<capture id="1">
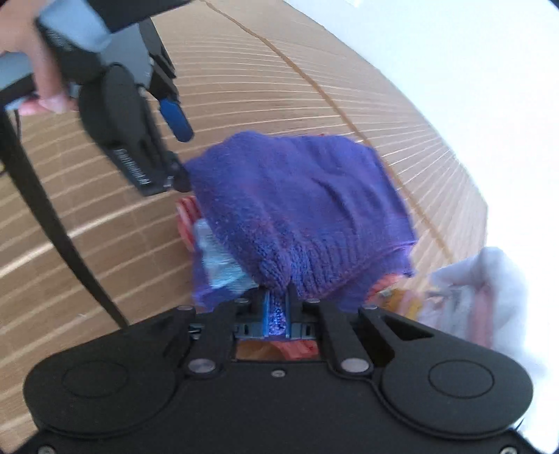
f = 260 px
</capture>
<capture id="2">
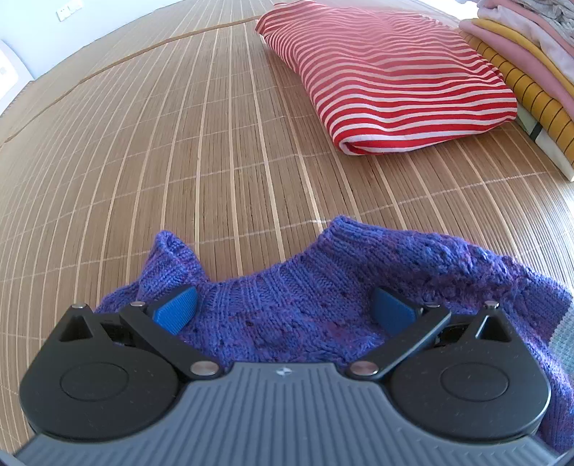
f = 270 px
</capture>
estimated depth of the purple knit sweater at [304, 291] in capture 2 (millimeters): 135
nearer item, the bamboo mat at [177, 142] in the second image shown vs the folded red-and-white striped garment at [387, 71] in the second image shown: folded red-and-white striped garment
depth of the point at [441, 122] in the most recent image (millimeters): 181
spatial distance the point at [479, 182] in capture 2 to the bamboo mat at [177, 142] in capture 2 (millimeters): 265
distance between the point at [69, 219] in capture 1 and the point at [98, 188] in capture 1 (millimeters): 48
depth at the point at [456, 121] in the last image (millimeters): 182
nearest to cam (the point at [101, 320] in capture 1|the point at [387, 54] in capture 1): point at [101, 320] in capture 1
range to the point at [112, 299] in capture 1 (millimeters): 185
